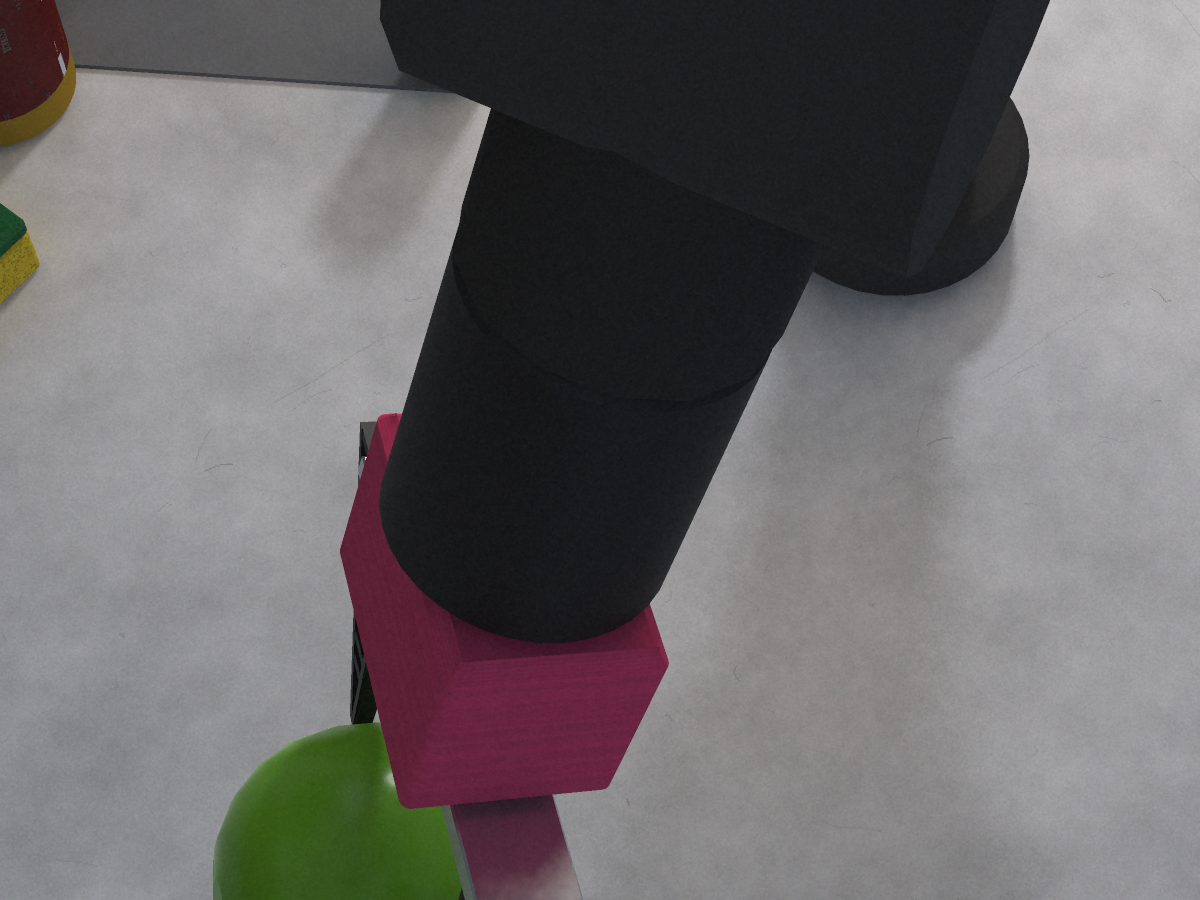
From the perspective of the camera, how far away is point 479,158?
1.187 ft

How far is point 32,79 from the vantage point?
84.5 centimetres

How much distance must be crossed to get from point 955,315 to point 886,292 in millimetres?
27

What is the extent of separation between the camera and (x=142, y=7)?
89.9 centimetres

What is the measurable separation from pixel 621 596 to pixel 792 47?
0.456ft

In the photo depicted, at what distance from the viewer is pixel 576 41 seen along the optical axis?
30.5 cm

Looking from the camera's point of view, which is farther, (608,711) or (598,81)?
(608,711)

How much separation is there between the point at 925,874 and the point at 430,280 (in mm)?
281

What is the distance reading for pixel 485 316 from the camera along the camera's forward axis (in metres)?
0.361

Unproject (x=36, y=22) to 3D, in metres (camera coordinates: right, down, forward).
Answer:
(-0.204, -0.155, 0.827)

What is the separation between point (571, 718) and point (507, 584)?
0.132 feet

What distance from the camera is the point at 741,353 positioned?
1.182 ft

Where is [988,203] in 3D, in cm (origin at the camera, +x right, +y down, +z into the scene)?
(14.0, -8.9, 82.3)

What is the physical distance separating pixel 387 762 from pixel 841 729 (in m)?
0.291

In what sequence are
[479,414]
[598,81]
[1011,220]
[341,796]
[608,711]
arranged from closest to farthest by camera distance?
[598,81], [479,414], [608,711], [341,796], [1011,220]

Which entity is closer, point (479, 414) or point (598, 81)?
point (598, 81)

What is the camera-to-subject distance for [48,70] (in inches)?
33.46

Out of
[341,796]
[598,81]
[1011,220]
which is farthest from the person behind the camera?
[1011,220]

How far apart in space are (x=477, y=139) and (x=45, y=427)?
7.74 inches

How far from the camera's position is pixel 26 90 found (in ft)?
2.778

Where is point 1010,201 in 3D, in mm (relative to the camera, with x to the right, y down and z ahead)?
(149, -90, 827)

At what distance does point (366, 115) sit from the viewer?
2.885 ft

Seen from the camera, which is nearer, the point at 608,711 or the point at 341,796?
the point at 608,711
